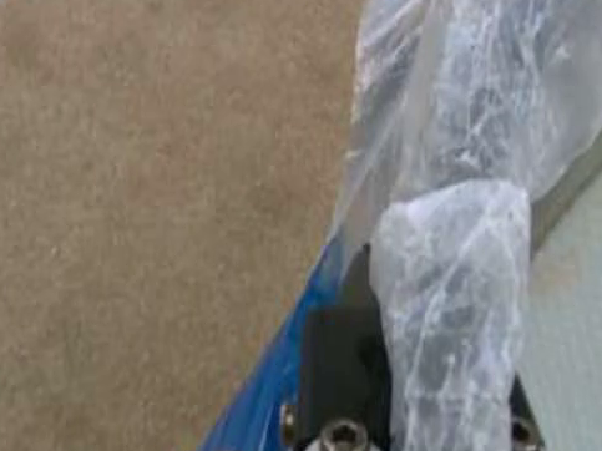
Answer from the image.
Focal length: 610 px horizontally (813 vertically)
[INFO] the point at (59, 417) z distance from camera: 39.7 centimeters
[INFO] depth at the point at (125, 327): 42.7 centimeters
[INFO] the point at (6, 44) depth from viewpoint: 52.2 centimeters
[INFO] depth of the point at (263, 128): 50.6 centimeters
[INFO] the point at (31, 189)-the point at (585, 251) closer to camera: the point at (585, 251)
